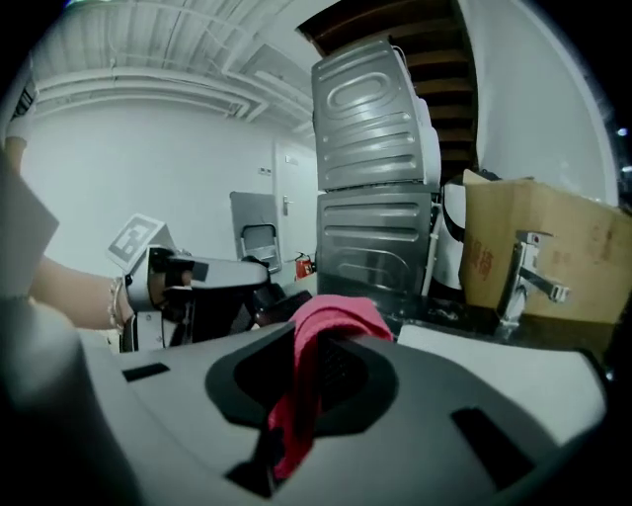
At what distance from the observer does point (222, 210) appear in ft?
5.47

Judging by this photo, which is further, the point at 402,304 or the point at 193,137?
the point at 193,137

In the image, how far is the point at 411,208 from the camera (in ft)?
1.52

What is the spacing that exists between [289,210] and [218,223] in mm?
1162

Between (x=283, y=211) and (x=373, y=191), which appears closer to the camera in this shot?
(x=373, y=191)

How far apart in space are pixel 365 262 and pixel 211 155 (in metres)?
2.05

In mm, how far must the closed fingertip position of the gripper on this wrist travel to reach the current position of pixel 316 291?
261

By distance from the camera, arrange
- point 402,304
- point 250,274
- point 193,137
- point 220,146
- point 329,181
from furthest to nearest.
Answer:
point 220,146 → point 193,137 → point 329,181 → point 402,304 → point 250,274

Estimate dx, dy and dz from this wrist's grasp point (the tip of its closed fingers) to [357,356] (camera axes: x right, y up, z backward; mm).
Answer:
(32, 0, 42)

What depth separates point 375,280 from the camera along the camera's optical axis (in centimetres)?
60.4

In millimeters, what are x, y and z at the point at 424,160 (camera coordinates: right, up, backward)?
(407, 324, -398)

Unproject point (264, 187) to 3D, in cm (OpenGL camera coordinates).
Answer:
(-64.4, 95.4, -203.4)

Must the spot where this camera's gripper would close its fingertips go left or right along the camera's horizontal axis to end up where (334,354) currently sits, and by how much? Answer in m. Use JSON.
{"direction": "right", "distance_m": 0.023}

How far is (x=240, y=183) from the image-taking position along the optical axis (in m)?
1.78

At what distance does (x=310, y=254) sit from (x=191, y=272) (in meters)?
2.81

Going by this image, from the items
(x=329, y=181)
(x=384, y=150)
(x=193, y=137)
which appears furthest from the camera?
(x=193, y=137)

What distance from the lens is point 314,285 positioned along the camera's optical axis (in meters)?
0.39

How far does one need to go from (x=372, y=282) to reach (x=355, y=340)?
59.7 cm

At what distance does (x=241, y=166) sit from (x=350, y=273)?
6.451 feet

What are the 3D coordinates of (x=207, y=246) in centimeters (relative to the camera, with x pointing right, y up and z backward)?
(-119.7, 7.2, -158.9)

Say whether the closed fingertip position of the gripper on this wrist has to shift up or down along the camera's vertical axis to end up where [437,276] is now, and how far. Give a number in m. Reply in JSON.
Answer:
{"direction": "down", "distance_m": 0.125}

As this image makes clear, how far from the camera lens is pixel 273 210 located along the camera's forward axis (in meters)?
1.98

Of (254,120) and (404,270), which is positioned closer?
(404,270)

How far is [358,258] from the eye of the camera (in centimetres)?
63.8

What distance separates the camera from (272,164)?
205.8 cm

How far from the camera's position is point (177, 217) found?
1.30 meters

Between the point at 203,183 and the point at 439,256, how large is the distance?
2.43 meters
